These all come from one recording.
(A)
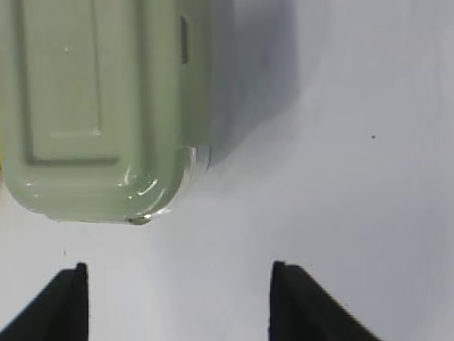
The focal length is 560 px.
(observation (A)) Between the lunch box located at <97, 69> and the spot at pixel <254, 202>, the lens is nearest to the lunch box located at <97, 69>.
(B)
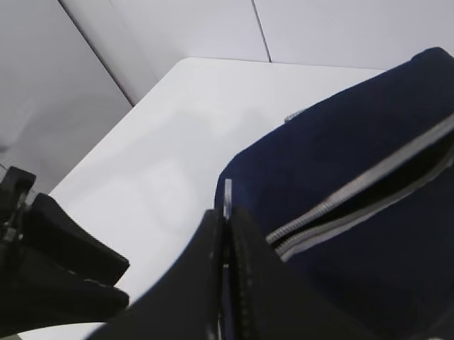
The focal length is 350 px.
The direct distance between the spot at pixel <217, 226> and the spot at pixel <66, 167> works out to 40.0 in.
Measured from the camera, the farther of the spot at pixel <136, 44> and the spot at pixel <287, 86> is the spot at pixel <136, 44>.
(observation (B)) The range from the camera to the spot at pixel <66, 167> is 39.5 in.
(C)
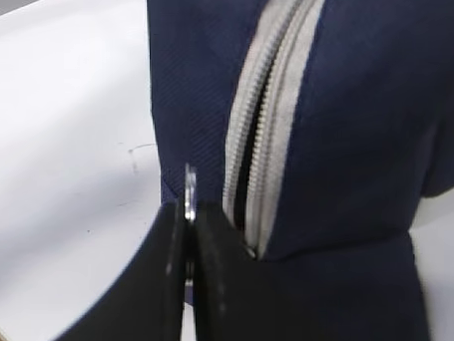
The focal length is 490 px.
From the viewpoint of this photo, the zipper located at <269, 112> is 4.9 in away.
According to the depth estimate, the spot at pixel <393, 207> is 5.9 in from the camera.
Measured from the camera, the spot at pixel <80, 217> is 12.8 in away.
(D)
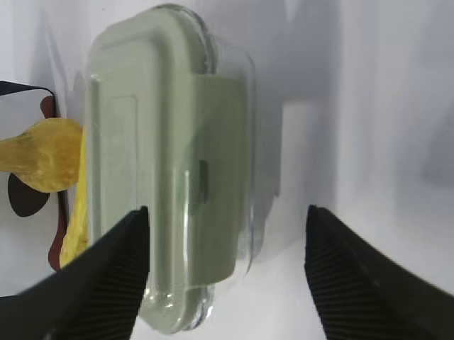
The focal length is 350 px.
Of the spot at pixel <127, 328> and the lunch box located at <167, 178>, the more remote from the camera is the lunch box located at <167, 178>.
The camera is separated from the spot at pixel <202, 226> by 5.5 in.
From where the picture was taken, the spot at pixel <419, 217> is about 5.1 in away.
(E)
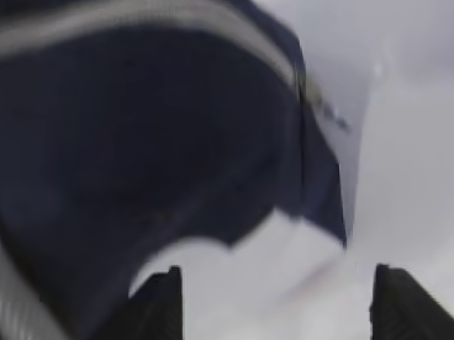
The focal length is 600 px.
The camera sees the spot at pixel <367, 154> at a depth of 13.4 in.
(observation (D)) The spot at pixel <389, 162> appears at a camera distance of 5.4 in.
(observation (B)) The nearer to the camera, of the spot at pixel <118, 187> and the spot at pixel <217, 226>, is the spot at pixel <217, 226>.
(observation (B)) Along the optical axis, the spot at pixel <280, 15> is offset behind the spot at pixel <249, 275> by 21.9 in.
